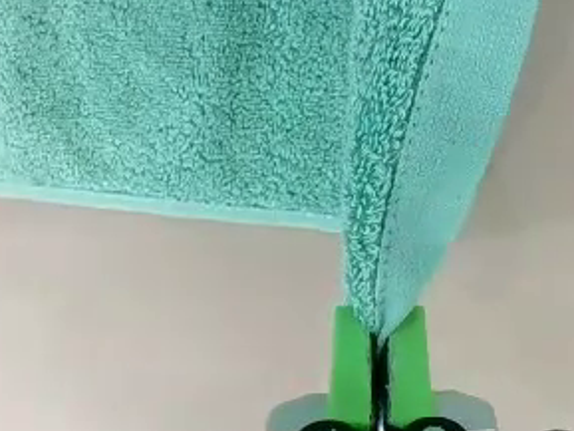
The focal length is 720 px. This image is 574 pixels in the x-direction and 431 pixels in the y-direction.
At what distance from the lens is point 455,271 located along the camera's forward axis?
0.255 metres

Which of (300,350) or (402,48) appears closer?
(402,48)

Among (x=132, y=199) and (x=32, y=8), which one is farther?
(x=132, y=199)

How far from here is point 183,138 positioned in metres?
0.256

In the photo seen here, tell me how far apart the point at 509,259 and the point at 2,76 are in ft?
0.664

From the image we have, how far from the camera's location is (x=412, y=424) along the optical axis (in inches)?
4.29

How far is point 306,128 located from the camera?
244 mm

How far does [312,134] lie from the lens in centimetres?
24.5

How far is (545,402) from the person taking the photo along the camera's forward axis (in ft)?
0.887

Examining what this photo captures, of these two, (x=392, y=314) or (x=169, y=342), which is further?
(x=169, y=342)

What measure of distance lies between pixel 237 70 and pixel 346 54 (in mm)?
38

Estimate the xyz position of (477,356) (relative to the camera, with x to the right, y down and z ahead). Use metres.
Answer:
(0.072, 0.055, 0.268)

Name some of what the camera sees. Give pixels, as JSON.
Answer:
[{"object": "towel", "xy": [431, 66]}]

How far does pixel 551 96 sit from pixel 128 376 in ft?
0.694

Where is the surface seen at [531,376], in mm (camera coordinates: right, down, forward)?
(94, 64, 266)

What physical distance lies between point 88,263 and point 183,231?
4.8 centimetres

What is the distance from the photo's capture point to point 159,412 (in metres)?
0.317

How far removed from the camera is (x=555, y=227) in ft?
0.786
